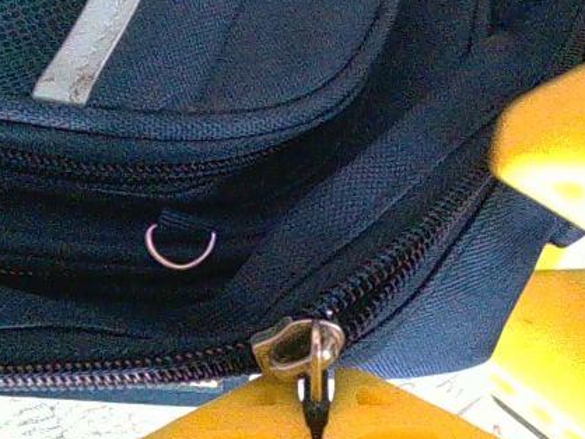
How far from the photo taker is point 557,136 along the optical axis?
3.25 inches

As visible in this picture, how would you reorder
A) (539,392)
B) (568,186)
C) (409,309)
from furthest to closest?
1. (539,392)
2. (409,309)
3. (568,186)

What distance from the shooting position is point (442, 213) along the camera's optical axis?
100 mm

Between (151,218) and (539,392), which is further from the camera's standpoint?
(539,392)

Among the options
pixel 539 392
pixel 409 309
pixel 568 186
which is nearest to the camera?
pixel 568 186

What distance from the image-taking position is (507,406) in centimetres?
16.0

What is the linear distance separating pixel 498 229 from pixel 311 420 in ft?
0.189

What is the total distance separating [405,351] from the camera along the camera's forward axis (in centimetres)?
11.2

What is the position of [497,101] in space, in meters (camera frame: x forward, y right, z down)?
(0.113, 0.043, -0.025)

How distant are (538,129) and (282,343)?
0.175 feet

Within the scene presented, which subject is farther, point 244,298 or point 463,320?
point 463,320

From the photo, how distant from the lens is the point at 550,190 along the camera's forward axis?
0.279 ft

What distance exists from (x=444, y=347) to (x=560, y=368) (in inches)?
1.93

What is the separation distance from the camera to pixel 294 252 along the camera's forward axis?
98mm

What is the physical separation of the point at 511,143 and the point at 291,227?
4.1 cm

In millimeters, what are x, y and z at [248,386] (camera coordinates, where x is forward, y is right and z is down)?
(85, -7, 26)

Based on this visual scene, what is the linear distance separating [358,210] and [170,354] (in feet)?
0.136

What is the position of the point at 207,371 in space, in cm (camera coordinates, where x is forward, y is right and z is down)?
(9.0, -1.4, 2.5)

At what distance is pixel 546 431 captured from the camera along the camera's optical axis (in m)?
0.152

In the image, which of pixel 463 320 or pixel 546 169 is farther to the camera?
pixel 463 320

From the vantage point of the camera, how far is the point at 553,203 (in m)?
0.087

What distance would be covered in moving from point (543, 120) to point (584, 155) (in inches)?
0.45

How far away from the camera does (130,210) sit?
11.2 cm
